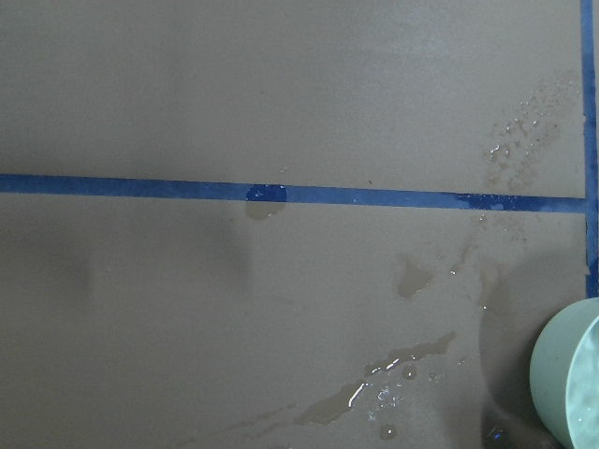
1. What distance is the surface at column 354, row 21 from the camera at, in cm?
~26.3 centimetres.
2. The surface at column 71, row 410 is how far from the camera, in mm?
~227 millimetres.
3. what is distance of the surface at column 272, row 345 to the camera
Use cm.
~24.8 centimetres.
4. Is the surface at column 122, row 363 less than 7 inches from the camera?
No.
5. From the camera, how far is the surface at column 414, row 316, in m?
~0.264 metres.
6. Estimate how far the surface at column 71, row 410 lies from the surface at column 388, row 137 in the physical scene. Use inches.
~9.2 inches.
